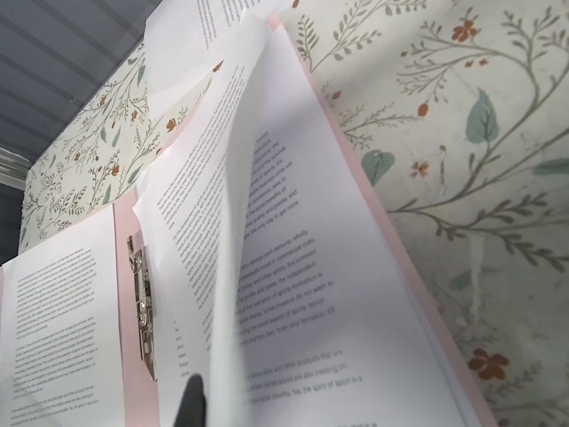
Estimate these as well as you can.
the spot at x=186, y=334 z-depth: 259 millimeters.
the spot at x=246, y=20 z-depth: 331 millimeters.
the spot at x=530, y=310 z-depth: 183 millimeters.
